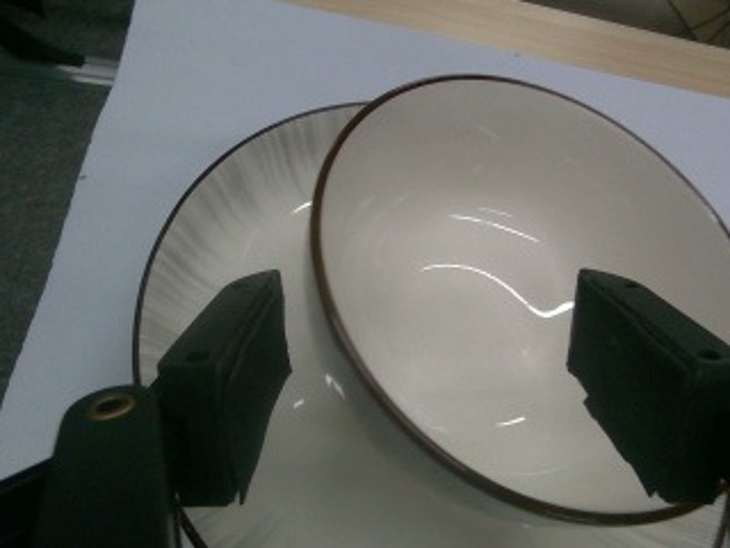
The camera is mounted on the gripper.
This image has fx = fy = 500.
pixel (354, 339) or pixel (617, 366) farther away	pixel (354, 339)
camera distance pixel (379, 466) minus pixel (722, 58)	-9.5 inches
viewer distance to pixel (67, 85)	41.3 inches
